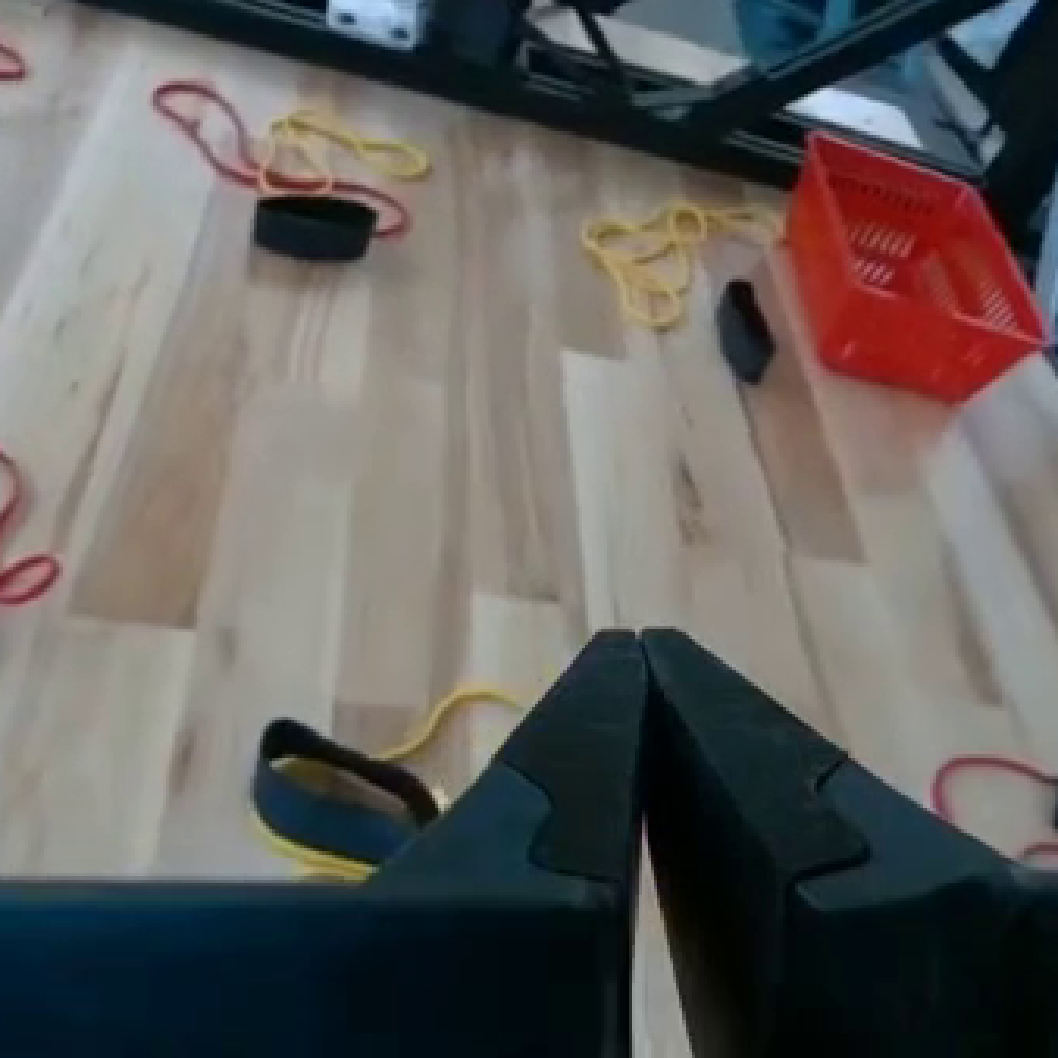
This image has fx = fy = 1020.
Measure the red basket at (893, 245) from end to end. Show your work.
True size ≈ 13.2 cm
Endpoints: (789, 242), (1037, 310)
Size in pixels = √((1037 − 789)² + (310 − 242)²) = 257 px
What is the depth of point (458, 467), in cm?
39.5
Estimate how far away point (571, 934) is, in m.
0.035
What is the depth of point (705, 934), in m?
0.077
